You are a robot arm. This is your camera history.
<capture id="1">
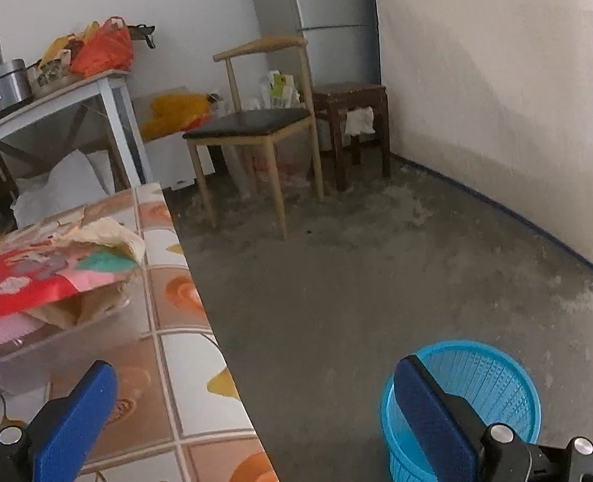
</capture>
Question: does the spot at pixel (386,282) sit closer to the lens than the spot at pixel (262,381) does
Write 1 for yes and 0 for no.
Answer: 0

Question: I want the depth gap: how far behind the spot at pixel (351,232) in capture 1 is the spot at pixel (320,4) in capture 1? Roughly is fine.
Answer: 0.3m.

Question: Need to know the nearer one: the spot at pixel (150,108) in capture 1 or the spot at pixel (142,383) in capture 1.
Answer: The spot at pixel (142,383) in capture 1.

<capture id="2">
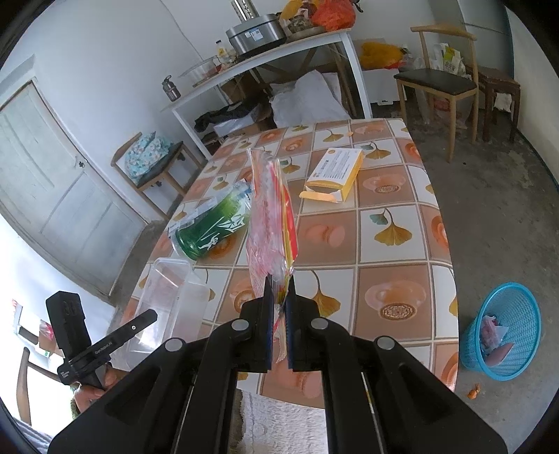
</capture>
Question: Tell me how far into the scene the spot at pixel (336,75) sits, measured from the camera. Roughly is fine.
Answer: 1.2m.

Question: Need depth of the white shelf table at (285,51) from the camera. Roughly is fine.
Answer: 0.7m.

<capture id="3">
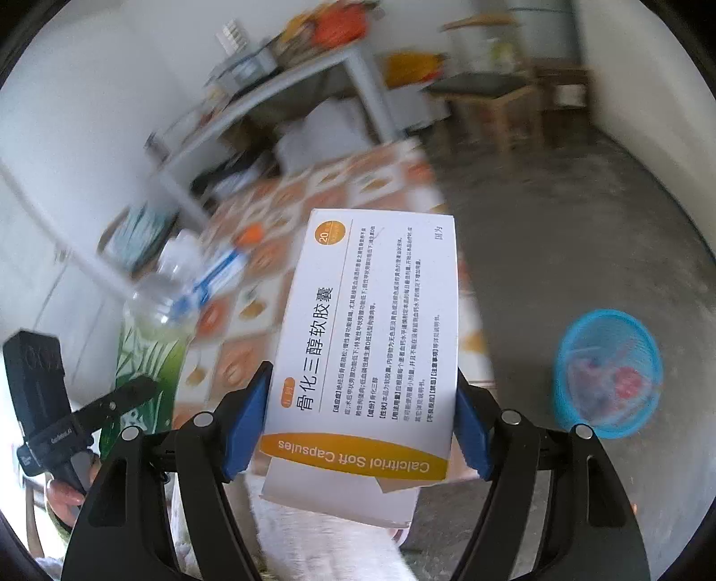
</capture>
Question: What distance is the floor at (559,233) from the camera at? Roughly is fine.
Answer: 0.7m.

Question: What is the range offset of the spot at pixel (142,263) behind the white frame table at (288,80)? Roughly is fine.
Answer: 0.5m.

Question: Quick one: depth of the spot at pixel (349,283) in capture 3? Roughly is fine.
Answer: 0.1m.

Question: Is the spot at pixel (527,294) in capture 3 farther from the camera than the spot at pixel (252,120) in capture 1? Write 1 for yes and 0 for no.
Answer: 0

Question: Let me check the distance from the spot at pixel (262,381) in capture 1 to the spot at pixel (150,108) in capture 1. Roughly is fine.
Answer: 2.0m.

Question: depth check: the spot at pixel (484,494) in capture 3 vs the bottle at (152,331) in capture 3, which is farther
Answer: The spot at pixel (484,494) in capture 3.

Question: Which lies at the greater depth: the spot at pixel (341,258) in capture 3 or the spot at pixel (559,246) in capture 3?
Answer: The spot at pixel (559,246) in capture 3.

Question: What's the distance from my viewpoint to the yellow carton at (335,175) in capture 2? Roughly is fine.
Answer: 0.3m.

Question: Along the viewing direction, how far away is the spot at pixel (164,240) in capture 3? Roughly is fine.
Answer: 1.2m.

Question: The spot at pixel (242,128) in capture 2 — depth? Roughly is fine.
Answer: 1.3m.

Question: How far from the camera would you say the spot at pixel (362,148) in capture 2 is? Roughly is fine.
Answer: 0.4m.

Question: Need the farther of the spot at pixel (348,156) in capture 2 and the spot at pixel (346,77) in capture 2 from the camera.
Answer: The spot at pixel (346,77) in capture 2.

